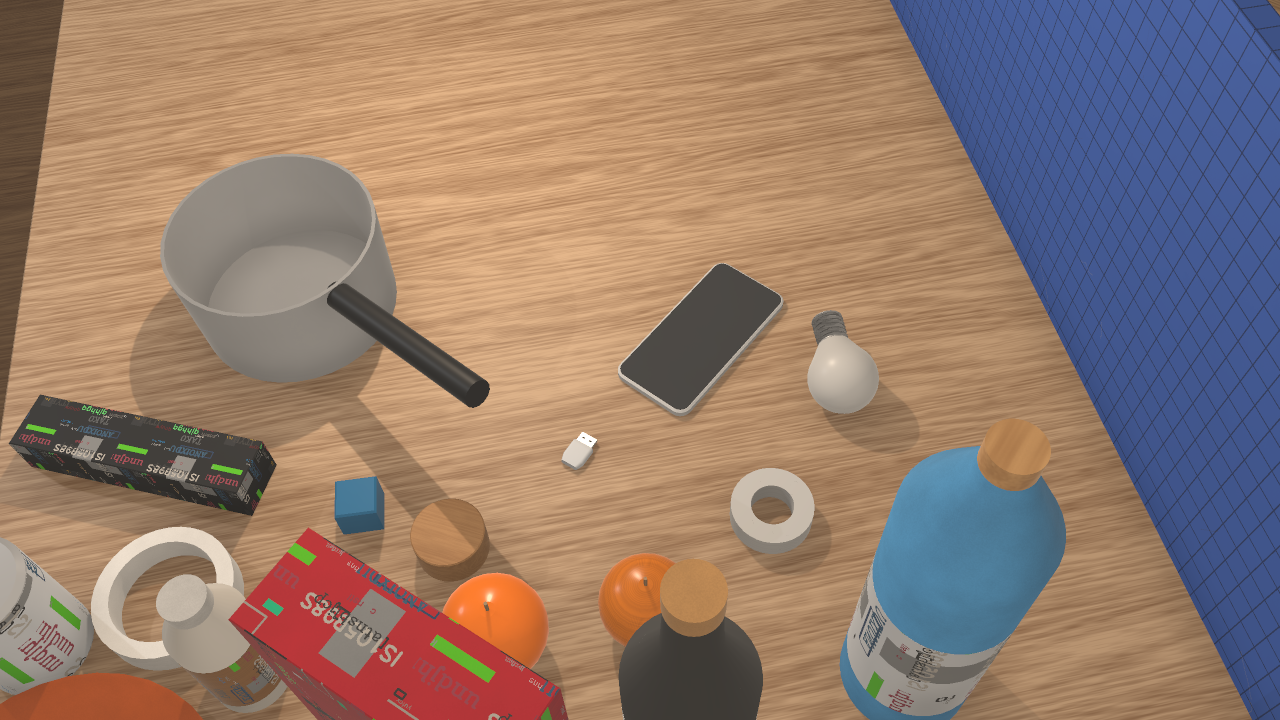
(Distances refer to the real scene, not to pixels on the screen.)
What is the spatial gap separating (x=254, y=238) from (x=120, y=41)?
34.9 cm

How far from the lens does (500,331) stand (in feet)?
3.10

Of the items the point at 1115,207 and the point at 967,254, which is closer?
the point at 1115,207

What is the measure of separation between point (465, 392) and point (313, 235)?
0.33 meters

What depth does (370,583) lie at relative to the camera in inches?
23.31

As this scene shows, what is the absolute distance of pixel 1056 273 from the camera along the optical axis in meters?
0.91

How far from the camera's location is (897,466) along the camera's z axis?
2.836ft

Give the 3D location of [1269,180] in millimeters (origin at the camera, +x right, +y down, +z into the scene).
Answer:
(360, -103, 639)

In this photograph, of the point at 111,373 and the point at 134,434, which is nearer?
the point at 134,434

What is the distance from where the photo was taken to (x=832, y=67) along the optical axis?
1.12 m

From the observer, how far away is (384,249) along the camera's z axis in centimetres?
92.5

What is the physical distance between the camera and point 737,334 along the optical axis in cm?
92.8

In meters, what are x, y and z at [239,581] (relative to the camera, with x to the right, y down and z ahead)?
(-0.291, 0.161, 0.813)

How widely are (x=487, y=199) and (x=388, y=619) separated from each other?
1.746 feet

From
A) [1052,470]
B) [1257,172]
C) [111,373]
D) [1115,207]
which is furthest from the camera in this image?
[111,373]

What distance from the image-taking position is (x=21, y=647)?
2.385 feet

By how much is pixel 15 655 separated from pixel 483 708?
374 mm
